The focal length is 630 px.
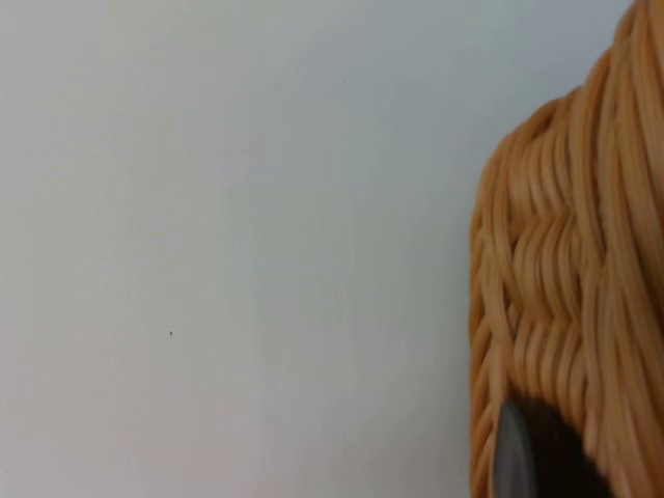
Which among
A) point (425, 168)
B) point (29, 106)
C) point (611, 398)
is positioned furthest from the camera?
point (425, 168)

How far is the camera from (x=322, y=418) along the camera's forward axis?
0.225 meters

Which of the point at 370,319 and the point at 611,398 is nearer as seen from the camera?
the point at 611,398

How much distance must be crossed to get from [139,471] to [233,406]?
35mm

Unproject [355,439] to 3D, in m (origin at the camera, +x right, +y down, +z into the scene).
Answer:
(0.007, 0.064, 0.227)

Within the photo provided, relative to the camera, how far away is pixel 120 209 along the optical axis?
0.199m

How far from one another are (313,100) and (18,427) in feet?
0.467

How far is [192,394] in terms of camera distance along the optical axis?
0.206m

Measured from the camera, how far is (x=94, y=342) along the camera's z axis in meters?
0.193

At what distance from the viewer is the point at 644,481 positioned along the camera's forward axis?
0.097m

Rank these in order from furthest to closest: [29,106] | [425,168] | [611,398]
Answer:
1. [425,168]
2. [29,106]
3. [611,398]

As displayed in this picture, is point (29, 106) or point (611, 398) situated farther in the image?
point (29, 106)

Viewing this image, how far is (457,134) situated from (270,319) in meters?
0.104

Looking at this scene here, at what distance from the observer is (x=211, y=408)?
20.9 centimetres

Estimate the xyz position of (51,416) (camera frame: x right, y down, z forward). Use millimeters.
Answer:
(-83, 45, 186)

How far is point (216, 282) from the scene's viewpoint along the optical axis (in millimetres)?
211

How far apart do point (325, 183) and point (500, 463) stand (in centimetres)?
13.5

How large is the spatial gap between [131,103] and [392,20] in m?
0.106

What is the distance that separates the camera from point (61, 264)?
0.190 m

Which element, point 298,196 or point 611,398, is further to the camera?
point 298,196

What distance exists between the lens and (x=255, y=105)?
221 mm

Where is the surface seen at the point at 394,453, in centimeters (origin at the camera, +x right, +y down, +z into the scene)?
(2.1, 6.9, 22.8)

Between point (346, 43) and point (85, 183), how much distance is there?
0.107 meters
